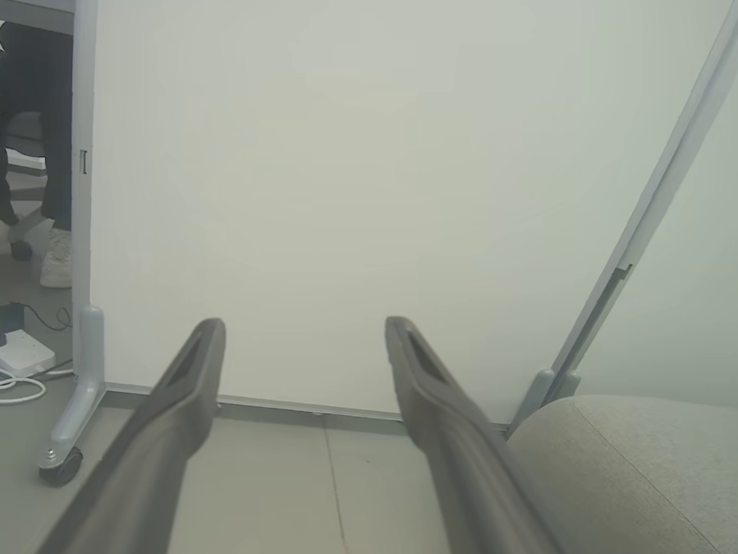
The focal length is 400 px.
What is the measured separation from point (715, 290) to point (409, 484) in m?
0.786

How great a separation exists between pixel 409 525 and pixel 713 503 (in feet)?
1.436

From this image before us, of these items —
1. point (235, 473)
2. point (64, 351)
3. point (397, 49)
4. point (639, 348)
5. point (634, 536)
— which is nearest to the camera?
point (634, 536)

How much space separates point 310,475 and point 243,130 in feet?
2.023

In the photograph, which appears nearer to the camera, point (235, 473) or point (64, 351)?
point (235, 473)

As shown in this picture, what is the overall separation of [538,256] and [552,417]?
1.009 feet

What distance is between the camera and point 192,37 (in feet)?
1.636

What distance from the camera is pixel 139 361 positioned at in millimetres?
681

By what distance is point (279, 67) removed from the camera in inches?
21.44

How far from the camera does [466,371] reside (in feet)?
2.907

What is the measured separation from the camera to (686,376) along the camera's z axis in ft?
3.479

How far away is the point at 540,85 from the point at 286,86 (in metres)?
0.399

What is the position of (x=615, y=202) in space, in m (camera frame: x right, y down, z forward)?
(0.448, -0.137, 0.791)

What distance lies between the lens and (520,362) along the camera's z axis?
91.2 cm

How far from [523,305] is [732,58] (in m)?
0.544

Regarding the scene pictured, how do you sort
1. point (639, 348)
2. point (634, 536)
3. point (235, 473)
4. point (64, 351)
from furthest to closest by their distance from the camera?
point (639, 348) → point (64, 351) → point (235, 473) → point (634, 536)

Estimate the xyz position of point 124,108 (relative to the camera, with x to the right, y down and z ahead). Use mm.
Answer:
(-341, -237, 509)

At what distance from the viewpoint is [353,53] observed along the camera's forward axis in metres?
0.563

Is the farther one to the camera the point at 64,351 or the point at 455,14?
the point at 64,351

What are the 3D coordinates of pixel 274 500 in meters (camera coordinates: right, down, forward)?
(-0.160, 0.383, 0.666)

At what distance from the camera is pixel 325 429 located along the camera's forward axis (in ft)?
2.840

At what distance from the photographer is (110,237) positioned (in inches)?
22.70
